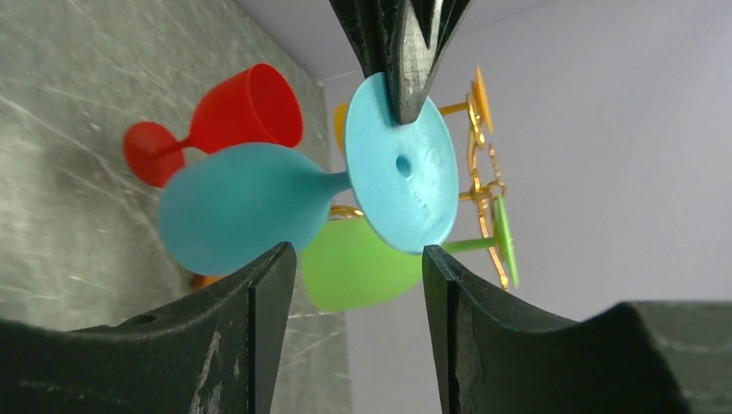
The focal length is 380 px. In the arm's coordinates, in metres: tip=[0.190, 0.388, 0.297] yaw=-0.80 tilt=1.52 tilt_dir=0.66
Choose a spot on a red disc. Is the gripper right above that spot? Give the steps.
Red disc: pixel (148, 138)
Going straight down, the gripper lands at: (358, 252)
Error right in the picture ~ 0.056 m (measured parallel to the ground, though from here the point appears left of the landing spot)
Error up in the picture ~ 0.213 m
Picture right, in the arm's axes = (cos(yaw), sin(yaw)) = (cos(-0.80), sin(-0.80)) = (0.697, -0.717)
Picture up, in the arm's axes = (-sin(yaw), cos(yaw)) = (0.717, 0.697)
Move = error right * picture right + error up * picture up = 0.056 * (0.697, -0.717) + 0.213 * (0.717, 0.697) = (0.192, 0.108) m
New position = tip + move = (0.190, 0.388) + (0.192, 0.108) = (0.382, 0.496) m
Length of the move = sqrt(0.192**2 + 0.108**2) = 0.220 m
Lined up (within 0.02 m)? 0.220 >= 0.02, so no
